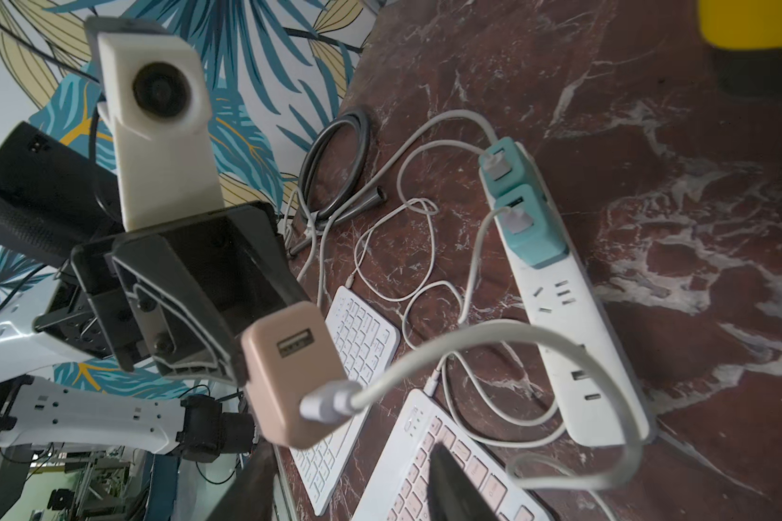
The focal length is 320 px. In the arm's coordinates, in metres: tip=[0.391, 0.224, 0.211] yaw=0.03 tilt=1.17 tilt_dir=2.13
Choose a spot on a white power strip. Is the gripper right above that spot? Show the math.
White power strip: pixel (561, 303)
Going straight down, the gripper lands at: (579, 453)
Offset right in the image: about 0.023 m (measured parallel to the ground, though from here the point appears left of the landing spot)
Offset up in the image: about 0.085 m
Image right, in the arm's axes = (cos(yaw), sin(yaw)) = (cos(0.03), sin(0.03)) = (1.000, 0.030)
Image up, in the arm's axes = (-sin(yaw), cos(yaw)) = (-0.030, 1.000)
Move = offset right * image right + offset up * image up = 0.023 * (1.000, 0.030) + 0.085 * (-0.030, 1.000) = (0.020, 0.086) m
New position = tip + move = (0.391, 0.224) + (0.020, 0.086) = (0.411, 0.310) m
Length of the move = sqrt(0.020^2 + 0.086^2) = 0.088 m
Lined up (within 0.02 m)? 0.088 >= 0.02, so no
